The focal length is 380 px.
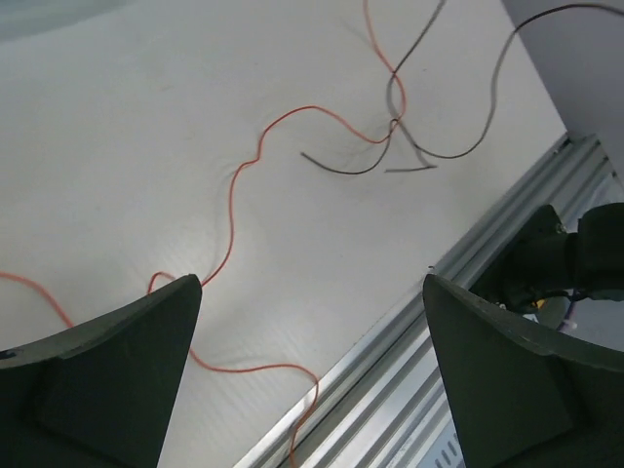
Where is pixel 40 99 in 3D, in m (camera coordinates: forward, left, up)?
(0.257, 0.186, 0.095)

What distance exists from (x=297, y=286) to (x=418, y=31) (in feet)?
1.120

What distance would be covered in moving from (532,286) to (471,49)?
12.18 inches

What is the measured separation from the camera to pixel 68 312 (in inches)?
9.65

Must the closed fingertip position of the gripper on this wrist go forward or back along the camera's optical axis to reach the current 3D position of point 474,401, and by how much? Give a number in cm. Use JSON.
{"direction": "back", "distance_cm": 4.5}

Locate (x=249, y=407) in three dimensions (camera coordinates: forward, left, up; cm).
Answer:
(29.0, 4.9, -12.7)

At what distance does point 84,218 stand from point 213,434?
0.177 m

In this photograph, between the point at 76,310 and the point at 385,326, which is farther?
the point at 385,326

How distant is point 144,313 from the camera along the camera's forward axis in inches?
4.11

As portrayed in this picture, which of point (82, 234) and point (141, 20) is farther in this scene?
point (141, 20)

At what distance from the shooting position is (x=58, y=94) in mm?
263

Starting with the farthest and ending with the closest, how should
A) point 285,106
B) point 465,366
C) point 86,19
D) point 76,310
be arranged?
point 285,106 > point 86,19 > point 76,310 > point 465,366

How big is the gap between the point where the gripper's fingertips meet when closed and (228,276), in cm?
16.3

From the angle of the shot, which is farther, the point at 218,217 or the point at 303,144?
the point at 303,144

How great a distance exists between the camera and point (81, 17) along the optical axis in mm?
278

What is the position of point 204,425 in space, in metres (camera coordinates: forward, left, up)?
(0.273, 0.079, -0.133)

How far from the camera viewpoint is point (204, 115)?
310 mm

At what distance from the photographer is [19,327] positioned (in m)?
0.232

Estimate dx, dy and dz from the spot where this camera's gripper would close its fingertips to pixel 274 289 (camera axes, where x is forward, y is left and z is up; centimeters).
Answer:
(16.6, 3.1, -2.3)

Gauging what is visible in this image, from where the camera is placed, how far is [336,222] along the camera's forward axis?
1.161 ft

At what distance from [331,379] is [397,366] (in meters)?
0.071

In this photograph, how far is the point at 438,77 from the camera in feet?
1.485

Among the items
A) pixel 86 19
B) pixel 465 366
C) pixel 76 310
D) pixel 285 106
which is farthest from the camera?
pixel 285 106

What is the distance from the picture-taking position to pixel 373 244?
0.370 meters

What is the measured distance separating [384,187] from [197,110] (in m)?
0.191

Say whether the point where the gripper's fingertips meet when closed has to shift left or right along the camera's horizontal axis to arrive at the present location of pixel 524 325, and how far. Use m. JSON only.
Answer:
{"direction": "right", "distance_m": 0.054}

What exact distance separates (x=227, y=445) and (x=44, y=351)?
239mm
